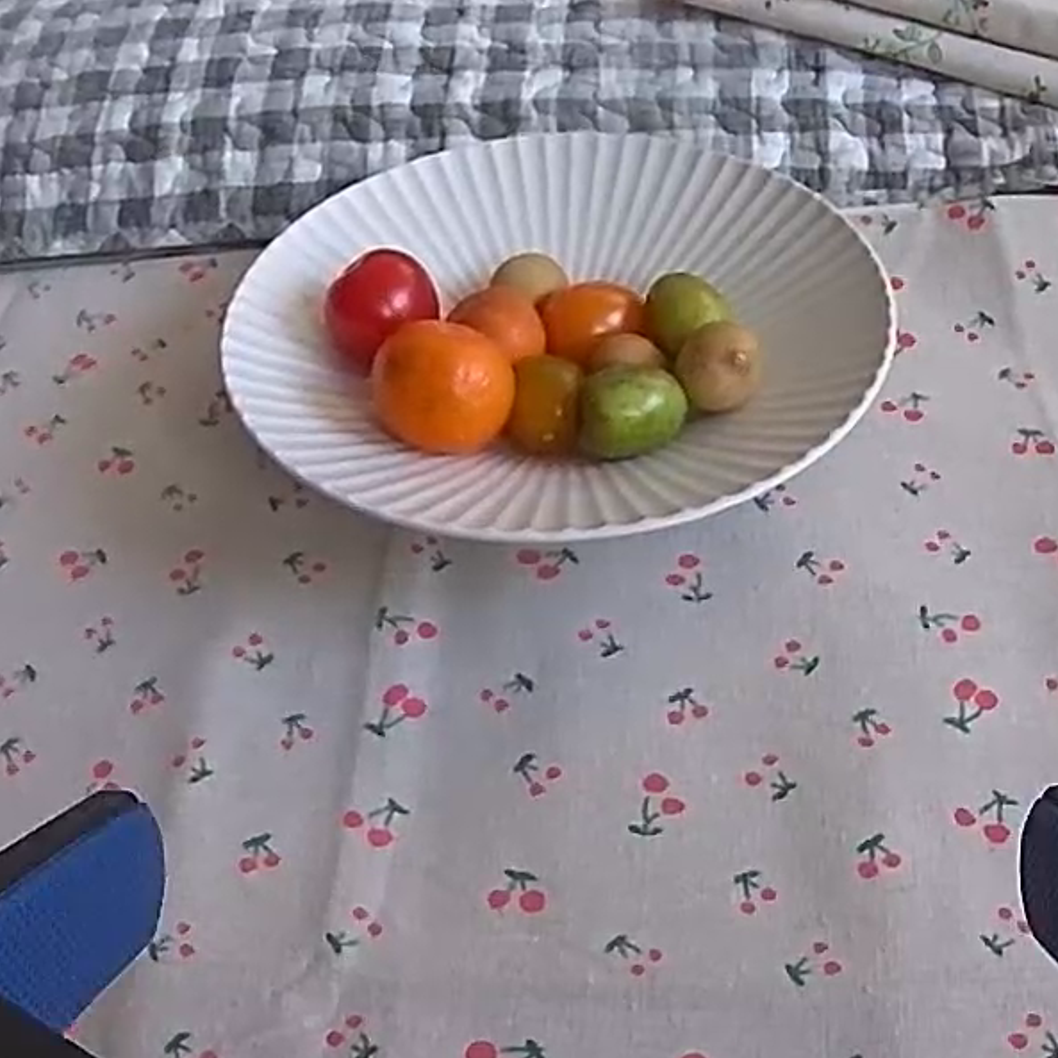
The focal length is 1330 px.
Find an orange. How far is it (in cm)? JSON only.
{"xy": [438, 379], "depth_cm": 39.0}
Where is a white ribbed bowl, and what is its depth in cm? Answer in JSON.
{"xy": [627, 209], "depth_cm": 48.8}
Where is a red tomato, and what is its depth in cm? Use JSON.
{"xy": [379, 289], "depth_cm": 42.2}
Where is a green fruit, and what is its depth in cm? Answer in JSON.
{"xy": [637, 411], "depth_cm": 39.3}
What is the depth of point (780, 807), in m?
0.326
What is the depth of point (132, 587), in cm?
40.1
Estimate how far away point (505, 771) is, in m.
0.343
